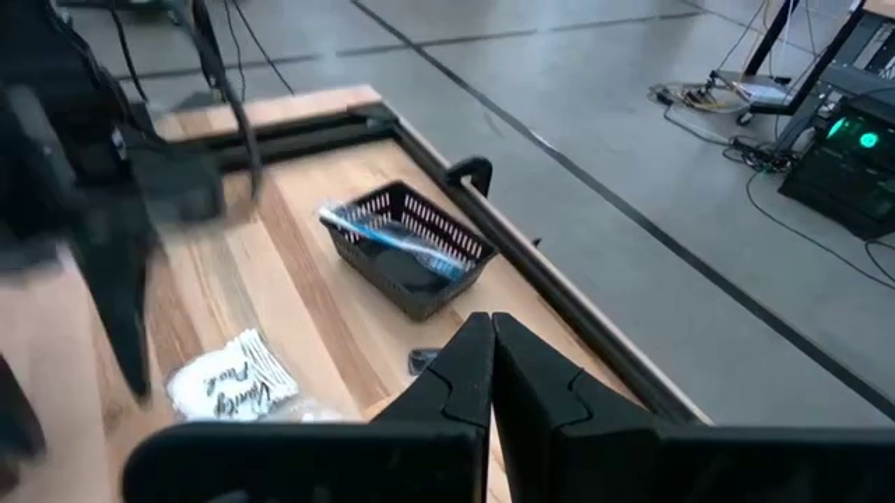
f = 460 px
Prompt: How far apart sideways are the gripper tips and the white packet at <231, 377>, and in what direction?
A) 19.7 centimetres to the right
B) 19.7 centimetres to the left
Response: B) 19.7 centimetres to the left

Prompt: The white packet at <231, 377> is how far from the camera?
A) 15.5 centimetres
B) 24.5 centimetres
C) 38.8 centimetres
Response: C) 38.8 centimetres

Prompt: Report the white packet at <231, 377>'s offset above or below the gripper's aim line in the gripper's frame.
A) 18.1 centimetres down
B) 18.1 centimetres up
Response: A) 18.1 centimetres down

